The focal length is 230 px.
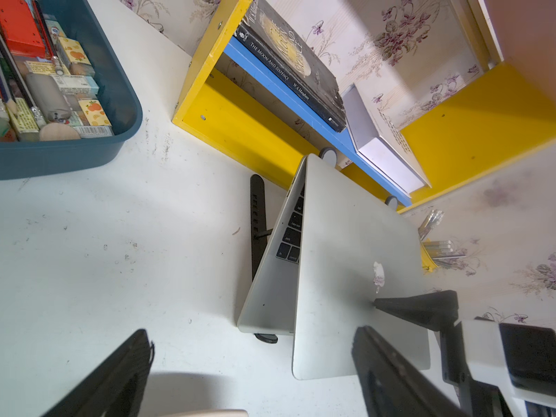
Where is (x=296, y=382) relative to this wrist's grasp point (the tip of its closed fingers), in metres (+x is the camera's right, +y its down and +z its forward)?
(0.032, 0.163, 0.216)

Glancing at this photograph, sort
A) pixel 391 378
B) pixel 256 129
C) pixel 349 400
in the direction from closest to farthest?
pixel 391 378
pixel 349 400
pixel 256 129

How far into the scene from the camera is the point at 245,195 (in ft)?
1.299

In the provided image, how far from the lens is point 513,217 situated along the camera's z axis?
2.495ft

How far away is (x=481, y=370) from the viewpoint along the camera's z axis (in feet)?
0.570

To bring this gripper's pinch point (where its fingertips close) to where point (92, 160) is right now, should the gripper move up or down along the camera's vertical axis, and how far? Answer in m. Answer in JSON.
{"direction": "up", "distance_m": 0.094}

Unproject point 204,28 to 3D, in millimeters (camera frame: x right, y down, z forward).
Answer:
(-149, -341, 455)

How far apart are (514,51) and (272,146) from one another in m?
0.451

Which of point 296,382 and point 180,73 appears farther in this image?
point 180,73

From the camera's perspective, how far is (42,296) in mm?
172

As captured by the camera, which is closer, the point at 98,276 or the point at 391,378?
the point at 391,378

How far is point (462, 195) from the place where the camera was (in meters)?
0.862

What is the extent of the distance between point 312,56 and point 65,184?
421 millimetres

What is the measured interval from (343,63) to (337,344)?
21.25 inches

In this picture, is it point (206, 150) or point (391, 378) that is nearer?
point (391, 378)

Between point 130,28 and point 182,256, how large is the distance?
38.4 cm

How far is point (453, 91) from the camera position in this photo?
62.5cm

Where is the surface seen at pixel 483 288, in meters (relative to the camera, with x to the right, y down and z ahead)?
(0.595, 0.219, 0.748)

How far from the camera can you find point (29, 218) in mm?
184

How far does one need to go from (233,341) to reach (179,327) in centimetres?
6.8

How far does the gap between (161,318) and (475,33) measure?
27.25 inches

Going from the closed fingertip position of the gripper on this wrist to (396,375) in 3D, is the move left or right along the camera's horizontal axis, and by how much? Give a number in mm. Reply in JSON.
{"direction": "right", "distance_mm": 44}

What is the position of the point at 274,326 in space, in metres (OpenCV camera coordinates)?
(-0.006, 0.136, 0.290)

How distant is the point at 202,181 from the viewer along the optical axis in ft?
1.120

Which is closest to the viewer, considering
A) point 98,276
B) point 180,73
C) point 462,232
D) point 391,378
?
point 391,378

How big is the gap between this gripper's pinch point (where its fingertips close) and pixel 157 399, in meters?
0.181

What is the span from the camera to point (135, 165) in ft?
0.899
